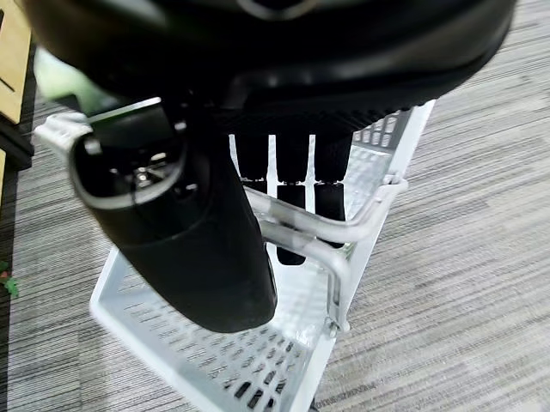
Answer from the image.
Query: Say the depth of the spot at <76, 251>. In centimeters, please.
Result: 71.1 centimeters
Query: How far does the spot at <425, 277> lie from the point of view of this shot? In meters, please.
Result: 0.620 meters
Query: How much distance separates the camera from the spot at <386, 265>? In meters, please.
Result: 0.638 meters
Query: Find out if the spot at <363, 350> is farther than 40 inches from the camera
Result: no
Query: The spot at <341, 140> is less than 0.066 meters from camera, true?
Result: no
